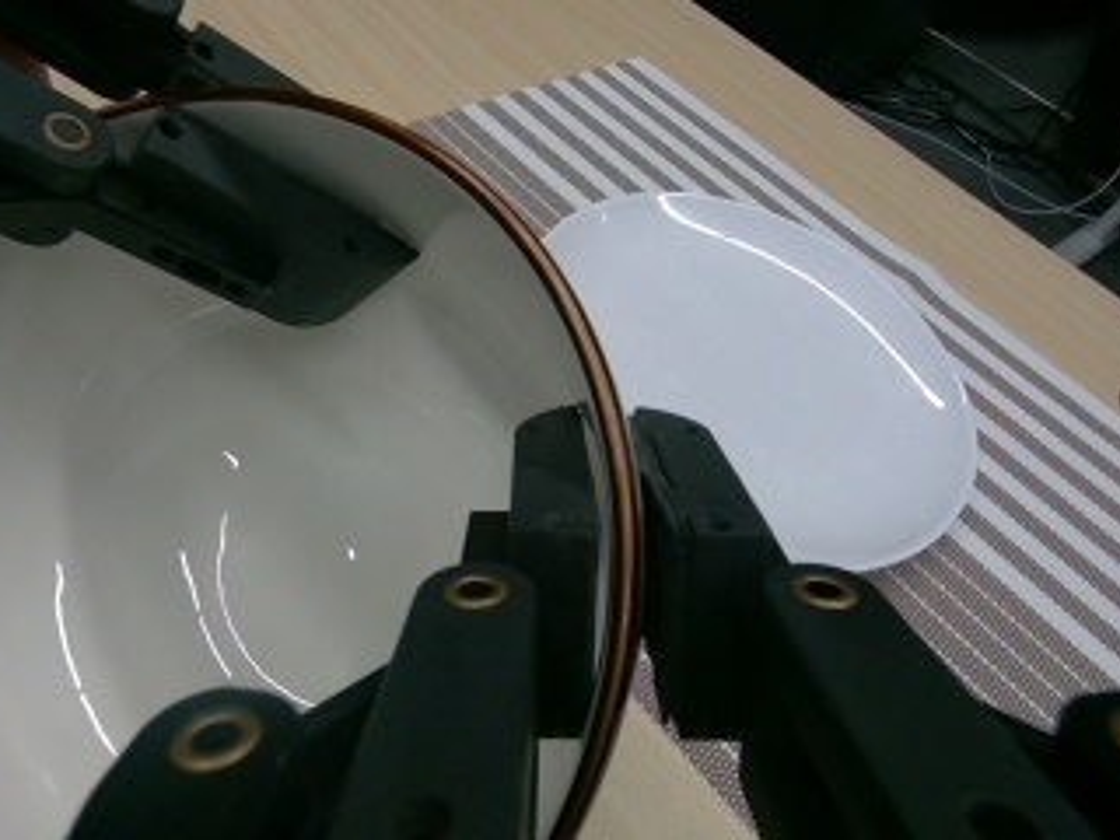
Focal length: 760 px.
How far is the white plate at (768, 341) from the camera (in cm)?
32.4
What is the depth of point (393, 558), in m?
0.153
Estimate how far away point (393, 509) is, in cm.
15.3
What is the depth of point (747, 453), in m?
0.302
